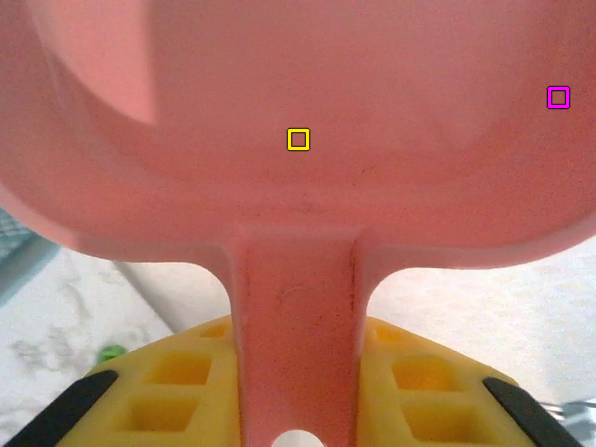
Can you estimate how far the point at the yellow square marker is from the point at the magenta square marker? 59 millimetres or so.
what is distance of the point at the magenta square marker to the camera It's roughly 80 millimetres from the lens.
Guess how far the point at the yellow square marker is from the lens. The depth is 91 millimetres.
